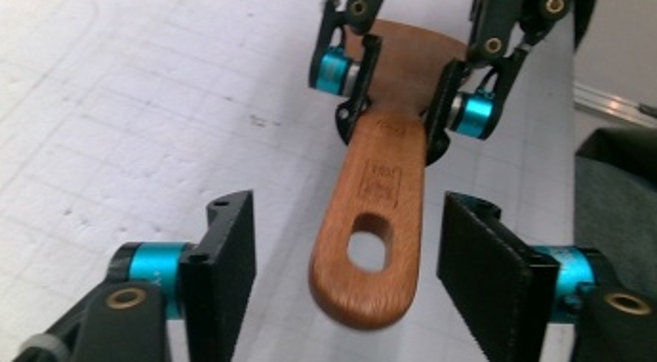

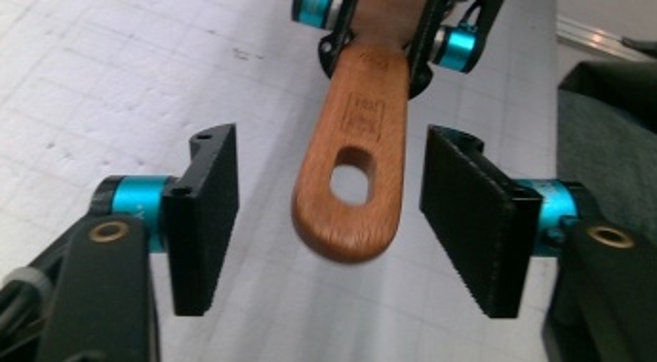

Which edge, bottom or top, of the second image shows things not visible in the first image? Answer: bottom
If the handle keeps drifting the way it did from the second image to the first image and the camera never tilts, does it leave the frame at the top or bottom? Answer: bottom
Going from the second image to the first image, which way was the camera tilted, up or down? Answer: up
